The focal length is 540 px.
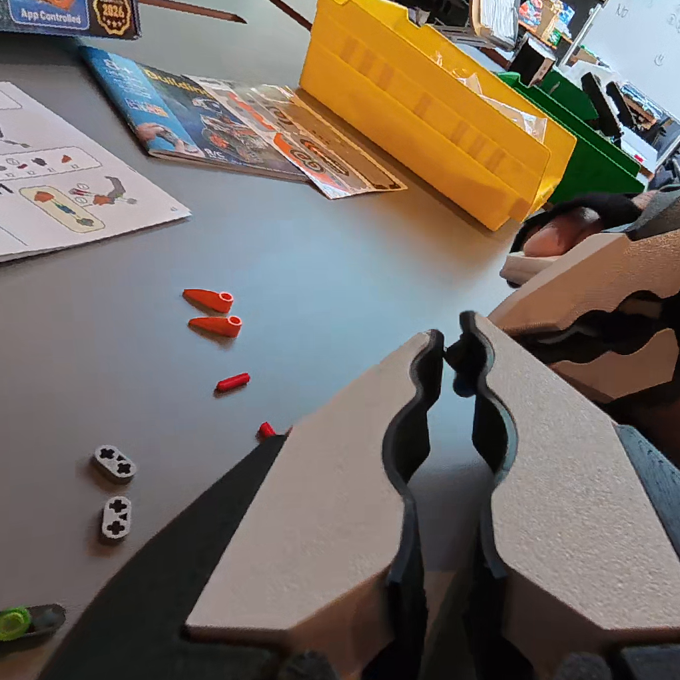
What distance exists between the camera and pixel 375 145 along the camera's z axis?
599 millimetres

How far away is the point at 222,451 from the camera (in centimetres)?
23.1

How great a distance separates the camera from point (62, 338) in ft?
0.803

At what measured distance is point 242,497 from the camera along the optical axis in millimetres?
86

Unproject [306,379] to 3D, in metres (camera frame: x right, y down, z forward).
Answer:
(-0.014, 0.022, 0.281)

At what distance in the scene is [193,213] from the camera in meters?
0.352

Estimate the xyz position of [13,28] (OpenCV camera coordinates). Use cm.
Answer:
(-17.8, -17.6, 37.2)

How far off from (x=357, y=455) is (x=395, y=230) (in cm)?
39.5

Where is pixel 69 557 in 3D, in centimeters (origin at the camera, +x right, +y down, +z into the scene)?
(-7.9, 6.8, 18.2)

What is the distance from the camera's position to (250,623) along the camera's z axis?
0.067 m

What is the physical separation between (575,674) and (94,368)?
22.2 cm

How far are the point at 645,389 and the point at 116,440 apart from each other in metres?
0.201

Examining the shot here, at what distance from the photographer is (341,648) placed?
6.8cm

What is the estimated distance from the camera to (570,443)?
84 millimetres

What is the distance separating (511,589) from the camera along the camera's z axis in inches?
2.52
